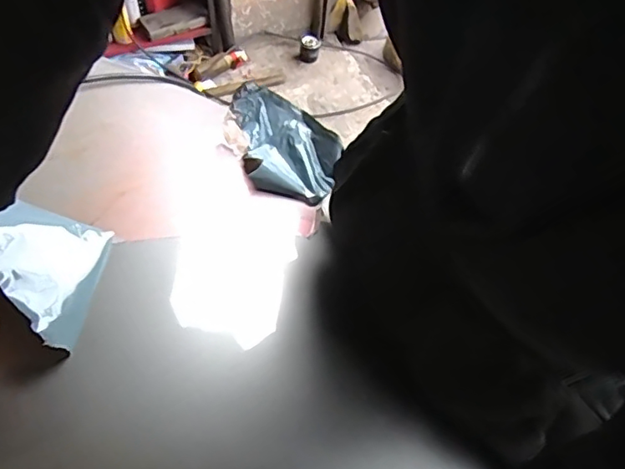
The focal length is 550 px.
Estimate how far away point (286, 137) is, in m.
0.624
